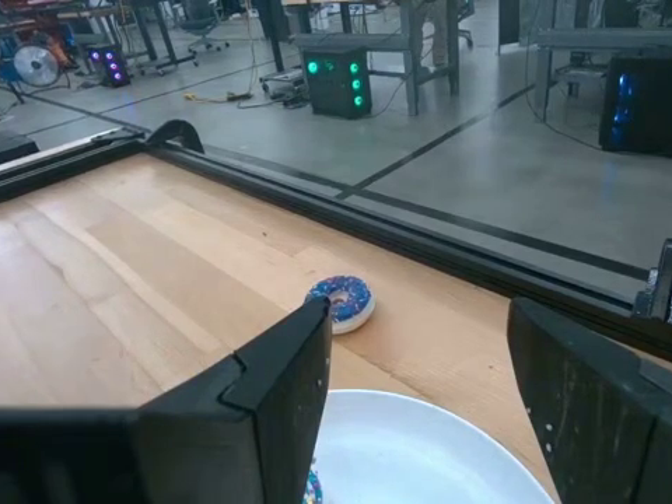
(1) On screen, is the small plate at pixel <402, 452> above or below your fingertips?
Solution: below
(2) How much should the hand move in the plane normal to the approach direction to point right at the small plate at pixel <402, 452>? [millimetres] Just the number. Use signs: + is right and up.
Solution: 2, -104
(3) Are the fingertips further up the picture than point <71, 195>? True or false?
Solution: false
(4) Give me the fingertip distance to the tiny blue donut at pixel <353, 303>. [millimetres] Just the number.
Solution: 199
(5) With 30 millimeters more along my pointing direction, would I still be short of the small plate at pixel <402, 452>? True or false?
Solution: true
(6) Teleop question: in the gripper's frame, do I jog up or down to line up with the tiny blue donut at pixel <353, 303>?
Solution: down
